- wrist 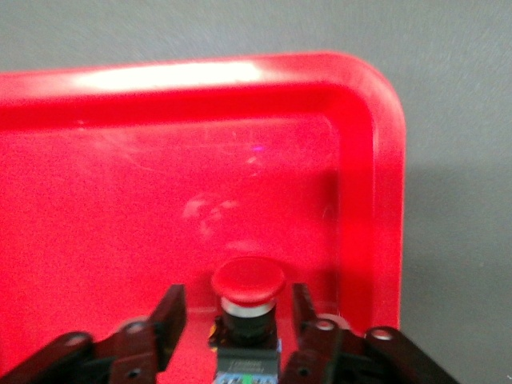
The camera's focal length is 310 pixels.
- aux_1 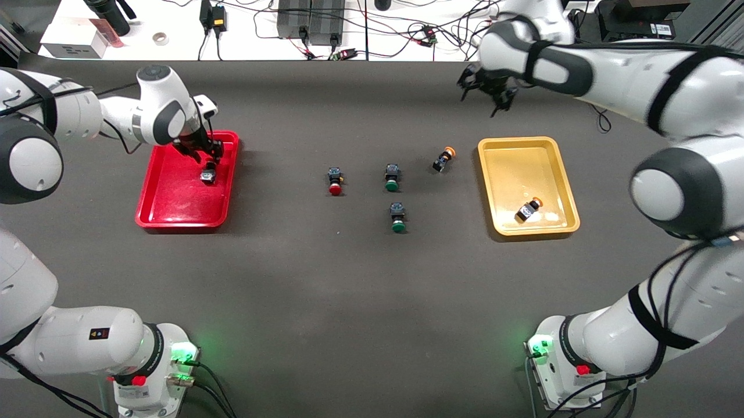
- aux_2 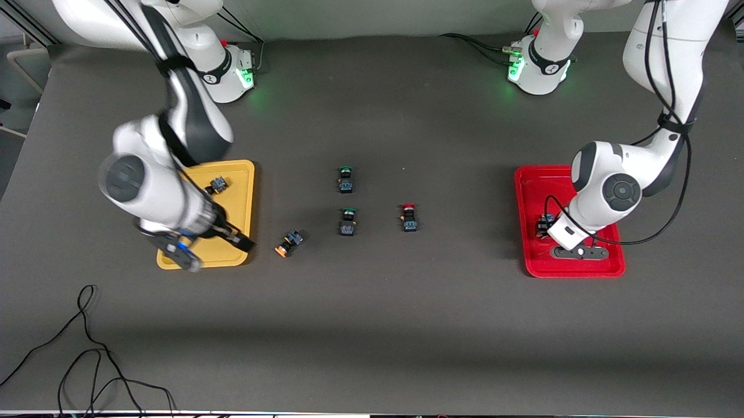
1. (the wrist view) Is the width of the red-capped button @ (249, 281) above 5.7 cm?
no
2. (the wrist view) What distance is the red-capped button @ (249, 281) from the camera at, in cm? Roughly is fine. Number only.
16
